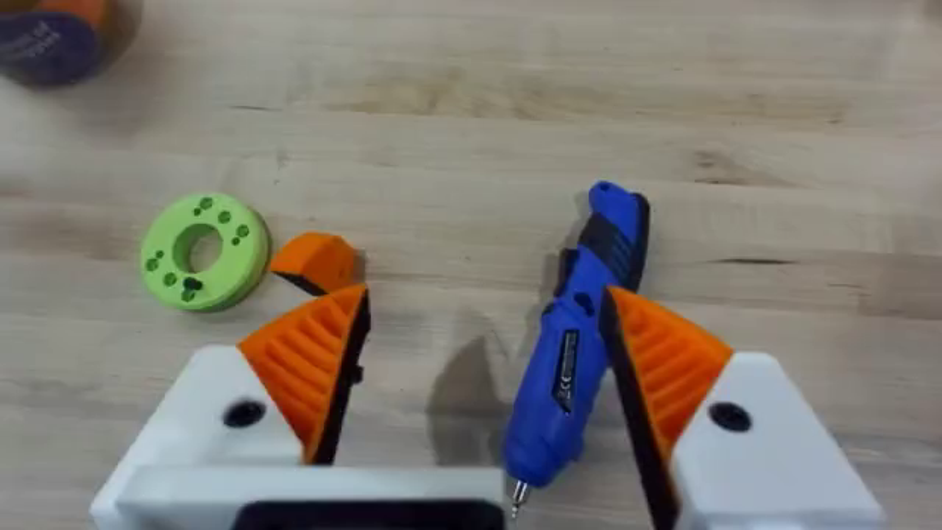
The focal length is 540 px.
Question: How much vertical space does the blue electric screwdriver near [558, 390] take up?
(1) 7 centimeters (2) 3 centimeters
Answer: 1

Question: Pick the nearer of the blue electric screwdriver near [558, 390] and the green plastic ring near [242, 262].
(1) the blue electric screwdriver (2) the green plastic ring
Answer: 1

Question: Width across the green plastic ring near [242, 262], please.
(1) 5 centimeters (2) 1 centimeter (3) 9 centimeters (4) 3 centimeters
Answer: 3

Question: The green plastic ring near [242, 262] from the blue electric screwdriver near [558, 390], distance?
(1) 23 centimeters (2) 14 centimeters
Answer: 1

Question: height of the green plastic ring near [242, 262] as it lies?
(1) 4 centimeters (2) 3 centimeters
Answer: 2

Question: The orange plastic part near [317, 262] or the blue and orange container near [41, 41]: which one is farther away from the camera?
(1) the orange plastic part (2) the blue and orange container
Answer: 2

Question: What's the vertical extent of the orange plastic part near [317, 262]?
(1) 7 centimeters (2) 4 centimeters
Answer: 1

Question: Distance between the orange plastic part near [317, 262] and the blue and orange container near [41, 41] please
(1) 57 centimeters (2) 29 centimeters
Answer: 2

